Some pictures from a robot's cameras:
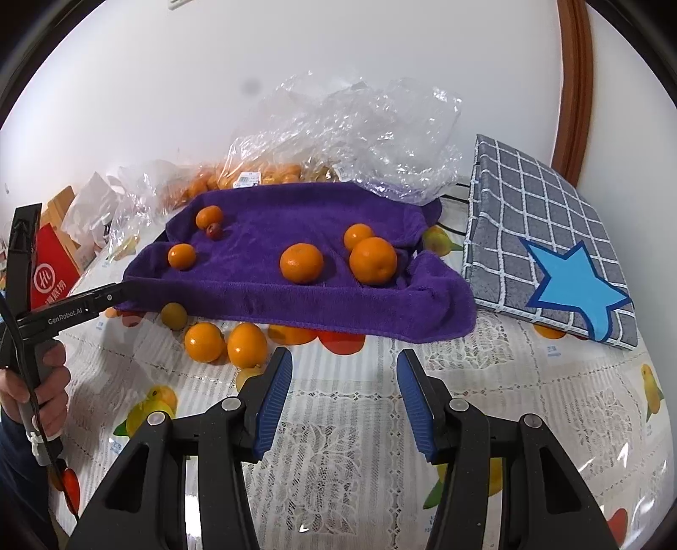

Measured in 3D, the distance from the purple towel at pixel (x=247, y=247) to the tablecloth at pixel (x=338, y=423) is 0.225 meters.
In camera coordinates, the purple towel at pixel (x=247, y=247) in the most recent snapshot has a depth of 0.295 meters.
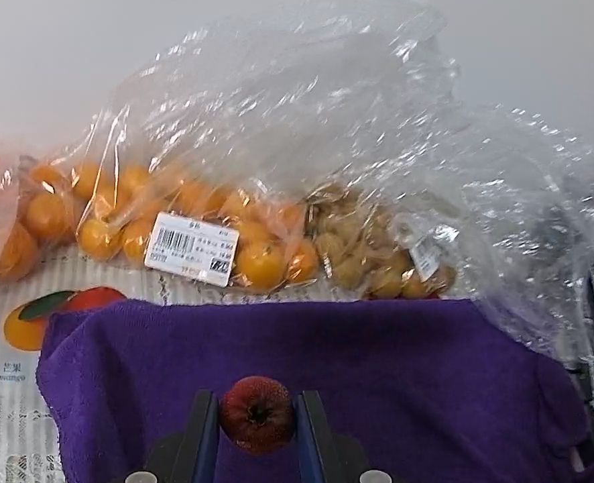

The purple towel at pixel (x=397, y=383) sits 0.252 meters from the camera.
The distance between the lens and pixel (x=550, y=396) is 0.263 meters.
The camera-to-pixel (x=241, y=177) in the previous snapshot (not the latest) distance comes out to 0.417 meters.
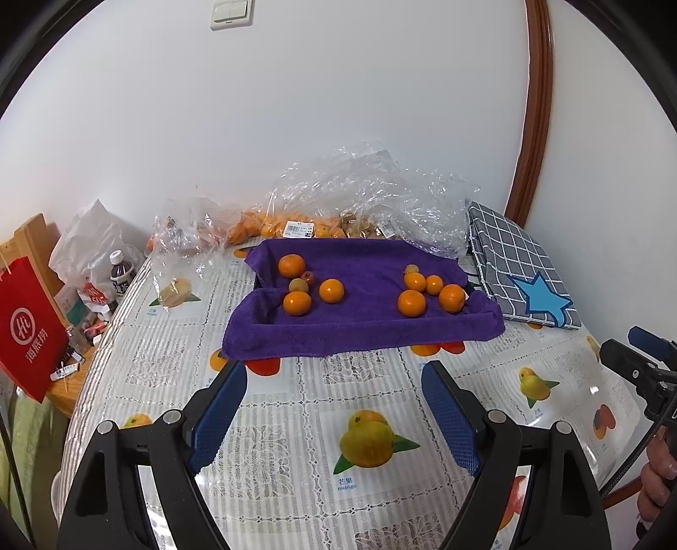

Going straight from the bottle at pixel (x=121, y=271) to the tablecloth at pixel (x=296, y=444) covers 0.465 meters.
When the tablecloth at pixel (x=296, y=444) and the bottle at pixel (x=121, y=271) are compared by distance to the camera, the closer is the tablecloth.
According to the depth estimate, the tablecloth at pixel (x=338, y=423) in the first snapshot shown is 0.158 meters from the camera.
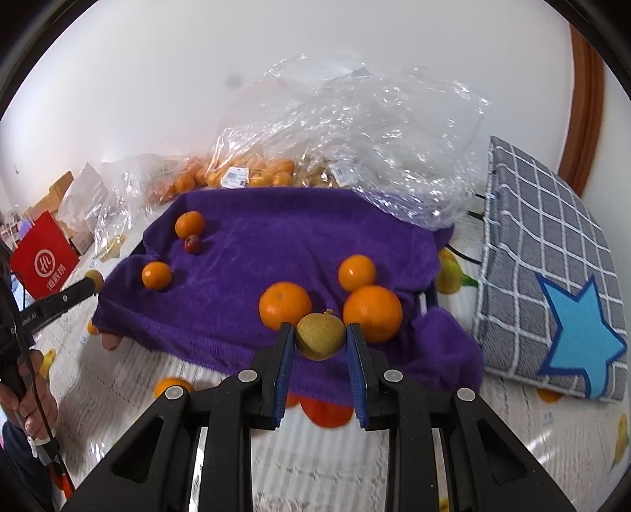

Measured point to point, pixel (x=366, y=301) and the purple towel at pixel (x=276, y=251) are 0.129 meters apart.
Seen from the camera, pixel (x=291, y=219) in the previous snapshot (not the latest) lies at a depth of 0.505 meters.
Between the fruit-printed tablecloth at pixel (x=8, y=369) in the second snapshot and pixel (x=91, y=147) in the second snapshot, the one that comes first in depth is the fruit-printed tablecloth at pixel (x=8, y=369) in the second snapshot.
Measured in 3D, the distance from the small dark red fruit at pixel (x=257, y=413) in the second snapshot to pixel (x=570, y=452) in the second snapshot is 0.274 meters.
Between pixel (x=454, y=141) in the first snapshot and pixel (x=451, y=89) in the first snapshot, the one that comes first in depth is pixel (x=451, y=89) in the first snapshot.
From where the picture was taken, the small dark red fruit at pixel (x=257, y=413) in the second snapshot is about 0.108 meters away.
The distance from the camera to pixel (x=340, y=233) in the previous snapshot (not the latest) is 0.506 meters.
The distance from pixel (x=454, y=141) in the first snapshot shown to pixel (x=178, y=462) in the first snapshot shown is 0.581 meters.
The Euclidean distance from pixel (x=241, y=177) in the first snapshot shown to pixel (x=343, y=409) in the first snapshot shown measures 0.423 meters.
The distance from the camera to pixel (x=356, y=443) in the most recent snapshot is 0.130 meters.
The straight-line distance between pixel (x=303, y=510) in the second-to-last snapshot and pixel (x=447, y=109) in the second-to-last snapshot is 0.764 meters.
